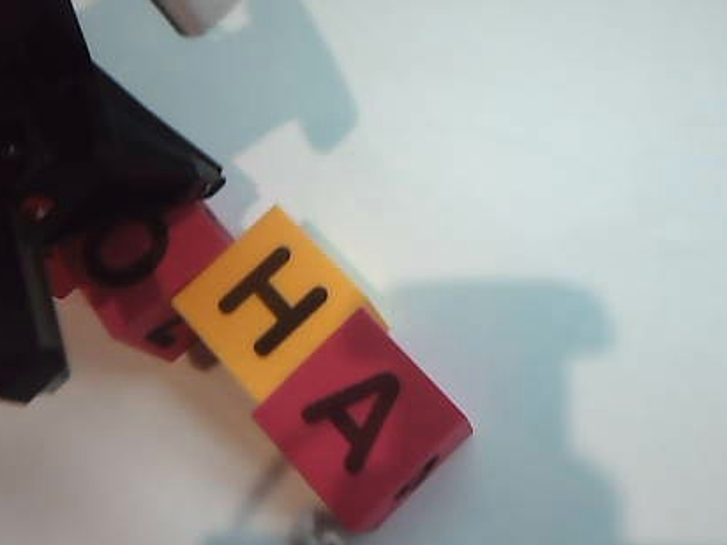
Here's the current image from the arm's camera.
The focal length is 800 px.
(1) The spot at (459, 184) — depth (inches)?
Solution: 13 in
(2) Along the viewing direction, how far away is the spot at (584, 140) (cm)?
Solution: 32 cm
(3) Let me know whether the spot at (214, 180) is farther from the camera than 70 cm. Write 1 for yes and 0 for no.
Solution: 0
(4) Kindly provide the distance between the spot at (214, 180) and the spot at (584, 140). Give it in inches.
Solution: 6 in
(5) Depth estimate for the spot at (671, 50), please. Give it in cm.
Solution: 33 cm
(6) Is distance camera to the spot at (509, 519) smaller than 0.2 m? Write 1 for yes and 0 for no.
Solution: 0
